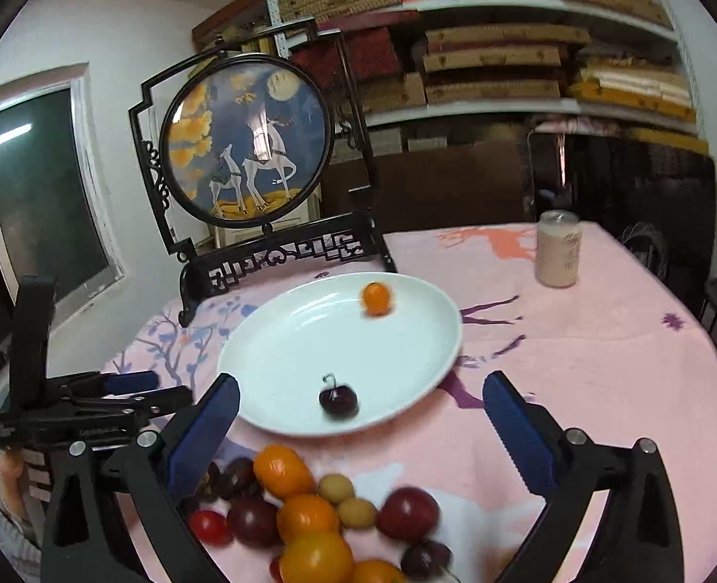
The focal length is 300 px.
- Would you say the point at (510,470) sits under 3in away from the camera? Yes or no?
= no
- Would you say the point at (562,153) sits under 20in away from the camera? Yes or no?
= no
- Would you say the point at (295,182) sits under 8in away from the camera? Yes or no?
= no
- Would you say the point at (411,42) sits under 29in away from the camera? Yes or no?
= no
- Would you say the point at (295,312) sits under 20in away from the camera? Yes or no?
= yes
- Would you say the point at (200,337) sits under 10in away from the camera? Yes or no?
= no
